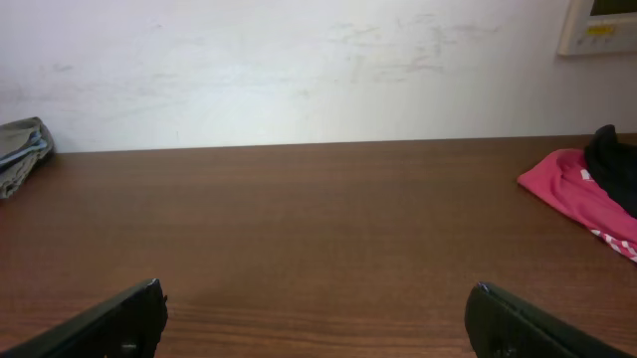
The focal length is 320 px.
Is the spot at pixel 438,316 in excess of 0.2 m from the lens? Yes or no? yes
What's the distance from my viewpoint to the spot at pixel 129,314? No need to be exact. 0.08 m
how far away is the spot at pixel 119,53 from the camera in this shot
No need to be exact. 0.58 m
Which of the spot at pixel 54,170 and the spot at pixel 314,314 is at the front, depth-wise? the spot at pixel 314,314
